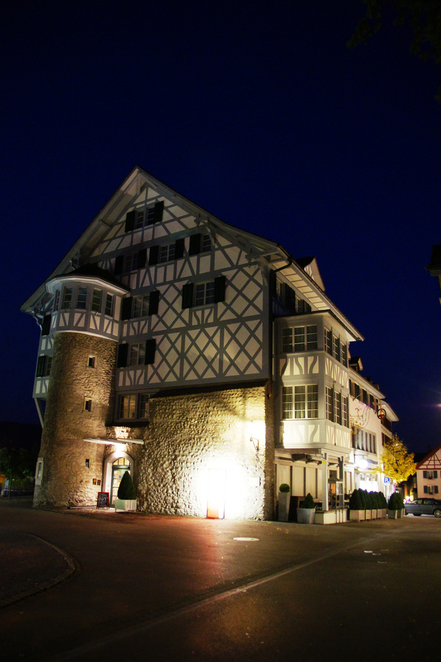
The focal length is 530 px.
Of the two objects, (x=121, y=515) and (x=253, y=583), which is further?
(x=121, y=515)

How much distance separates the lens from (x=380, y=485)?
131 feet

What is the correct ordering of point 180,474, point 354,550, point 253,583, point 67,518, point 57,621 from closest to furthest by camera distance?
point 57,621, point 253,583, point 354,550, point 67,518, point 180,474

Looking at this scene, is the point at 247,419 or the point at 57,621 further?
the point at 247,419

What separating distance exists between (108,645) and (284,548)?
27.7ft

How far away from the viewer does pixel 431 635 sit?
5.73 m

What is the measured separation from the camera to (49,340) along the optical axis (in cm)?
2973

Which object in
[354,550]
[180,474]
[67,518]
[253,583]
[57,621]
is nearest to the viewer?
[57,621]

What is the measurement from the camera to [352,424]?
31.6 metres

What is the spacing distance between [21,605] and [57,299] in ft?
72.2

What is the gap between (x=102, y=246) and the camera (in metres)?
30.1

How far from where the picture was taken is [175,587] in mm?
7836

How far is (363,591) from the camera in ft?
26.0

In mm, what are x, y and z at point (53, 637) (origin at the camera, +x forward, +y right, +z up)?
(5414, -1712, -3132)

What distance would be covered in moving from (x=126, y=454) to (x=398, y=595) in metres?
19.6

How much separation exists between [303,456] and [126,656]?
20.3m

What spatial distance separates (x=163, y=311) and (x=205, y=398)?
5384mm

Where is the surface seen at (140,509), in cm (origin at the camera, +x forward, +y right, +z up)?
(2439, -367, -823)

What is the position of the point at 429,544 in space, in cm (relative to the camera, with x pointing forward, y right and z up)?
(1501, 591, -606)

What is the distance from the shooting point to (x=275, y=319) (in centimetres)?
2341

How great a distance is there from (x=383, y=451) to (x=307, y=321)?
21.4 metres

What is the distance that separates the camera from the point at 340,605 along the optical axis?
6.97 m

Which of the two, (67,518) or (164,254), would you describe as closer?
(67,518)
